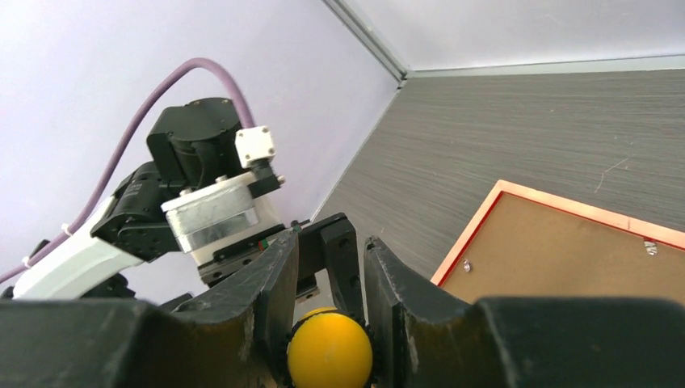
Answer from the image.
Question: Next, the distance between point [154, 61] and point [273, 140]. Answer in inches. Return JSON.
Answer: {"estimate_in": 11.7}

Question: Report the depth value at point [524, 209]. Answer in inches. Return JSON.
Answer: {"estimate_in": 18.8}

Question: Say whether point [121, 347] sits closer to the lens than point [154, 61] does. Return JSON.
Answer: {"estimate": true}

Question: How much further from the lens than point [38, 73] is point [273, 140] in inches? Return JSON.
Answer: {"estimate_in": 9.2}

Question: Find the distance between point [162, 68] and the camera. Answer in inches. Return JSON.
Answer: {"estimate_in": 28.2}

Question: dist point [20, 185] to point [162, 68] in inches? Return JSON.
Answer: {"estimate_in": 13.9}

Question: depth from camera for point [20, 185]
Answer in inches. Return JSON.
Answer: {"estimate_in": 26.2}

